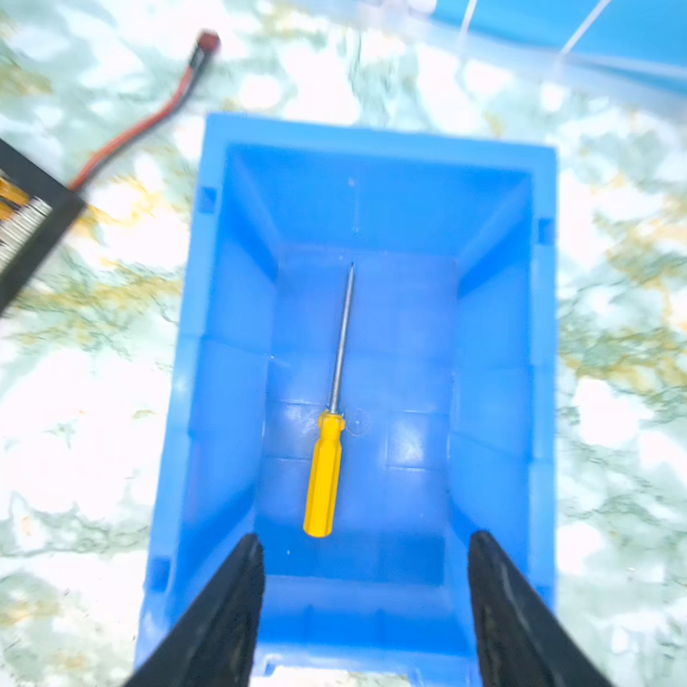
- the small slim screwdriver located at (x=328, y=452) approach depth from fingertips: 12.0 centimeters
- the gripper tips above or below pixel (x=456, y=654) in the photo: above
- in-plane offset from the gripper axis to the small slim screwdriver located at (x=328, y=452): left by 0.9 centimeters, down by 7.6 centimeters
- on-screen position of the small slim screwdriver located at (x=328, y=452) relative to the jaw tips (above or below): above
